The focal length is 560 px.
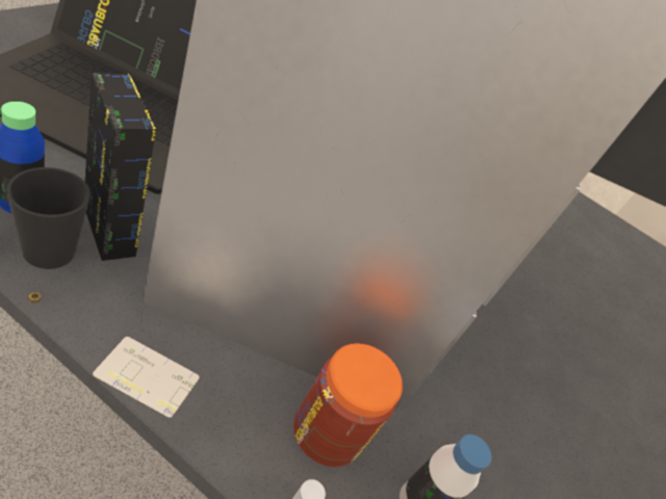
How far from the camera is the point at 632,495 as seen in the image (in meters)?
0.651

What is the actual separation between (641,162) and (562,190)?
0.059 meters

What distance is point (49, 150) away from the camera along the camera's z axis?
2.372ft

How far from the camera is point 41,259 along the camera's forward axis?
1.914 ft

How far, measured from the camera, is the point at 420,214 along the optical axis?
45.7cm

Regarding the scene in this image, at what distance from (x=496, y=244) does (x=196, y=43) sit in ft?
0.915

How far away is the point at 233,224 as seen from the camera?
51.0 centimetres

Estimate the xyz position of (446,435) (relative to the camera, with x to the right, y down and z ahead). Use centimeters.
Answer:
(12.6, 20.5, 62.2)

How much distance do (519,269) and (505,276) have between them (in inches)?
16.55

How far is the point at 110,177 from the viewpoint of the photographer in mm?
549

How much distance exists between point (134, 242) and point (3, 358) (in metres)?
1.050

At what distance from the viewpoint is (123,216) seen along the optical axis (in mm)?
594

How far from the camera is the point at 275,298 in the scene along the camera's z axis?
0.558 metres

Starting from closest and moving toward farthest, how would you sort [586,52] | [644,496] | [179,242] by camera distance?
[586,52]
[179,242]
[644,496]

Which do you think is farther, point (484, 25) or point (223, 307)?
point (223, 307)

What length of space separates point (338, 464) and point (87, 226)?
39.1 centimetres

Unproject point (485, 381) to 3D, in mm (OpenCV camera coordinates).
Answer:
(189, 163, 699)

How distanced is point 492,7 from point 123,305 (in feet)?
1.499

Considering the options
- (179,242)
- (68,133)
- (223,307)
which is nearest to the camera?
(179,242)

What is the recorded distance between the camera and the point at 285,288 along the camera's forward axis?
54.5 centimetres

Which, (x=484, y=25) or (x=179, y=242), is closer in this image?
(x=484, y=25)

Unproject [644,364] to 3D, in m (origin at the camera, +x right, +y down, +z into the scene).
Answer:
(0.459, 0.169, 0.831)

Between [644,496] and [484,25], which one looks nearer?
[484,25]
